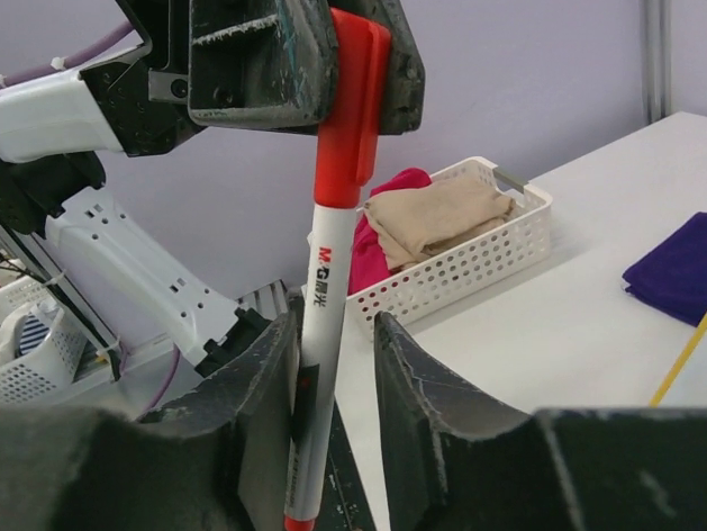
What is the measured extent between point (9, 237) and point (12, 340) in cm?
24.2

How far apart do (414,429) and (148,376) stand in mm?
763

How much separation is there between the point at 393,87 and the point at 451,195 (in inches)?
23.32

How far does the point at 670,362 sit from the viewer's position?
18.01 inches

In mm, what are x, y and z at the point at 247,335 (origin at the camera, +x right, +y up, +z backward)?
(-105, -70, -482)

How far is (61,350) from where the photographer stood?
78.7 centimetres

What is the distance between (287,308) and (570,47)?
2.025 feet

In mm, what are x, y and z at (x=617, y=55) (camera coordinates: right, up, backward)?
(438, 348, -812)

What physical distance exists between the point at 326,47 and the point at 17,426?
0.081m

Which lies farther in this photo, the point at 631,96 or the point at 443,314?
the point at 631,96

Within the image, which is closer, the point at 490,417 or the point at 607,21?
the point at 490,417

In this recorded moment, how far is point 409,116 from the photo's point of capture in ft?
0.323

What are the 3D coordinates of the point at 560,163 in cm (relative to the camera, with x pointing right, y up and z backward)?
(37.3, 18.4, -88.5)

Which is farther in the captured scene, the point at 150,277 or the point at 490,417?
the point at 150,277

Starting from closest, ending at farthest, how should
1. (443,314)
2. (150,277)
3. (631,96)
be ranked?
(150,277)
(443,314)
(631,96)

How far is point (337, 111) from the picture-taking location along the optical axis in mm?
101

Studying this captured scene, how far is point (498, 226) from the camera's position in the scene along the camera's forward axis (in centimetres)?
62.7

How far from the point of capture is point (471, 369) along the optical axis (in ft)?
1.752

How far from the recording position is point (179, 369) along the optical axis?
0.726 metres

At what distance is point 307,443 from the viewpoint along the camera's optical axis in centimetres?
12.4

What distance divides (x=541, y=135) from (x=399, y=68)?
2.734 ft

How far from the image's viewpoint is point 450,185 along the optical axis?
70.3 cm

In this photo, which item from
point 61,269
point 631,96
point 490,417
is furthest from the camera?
point 631,96
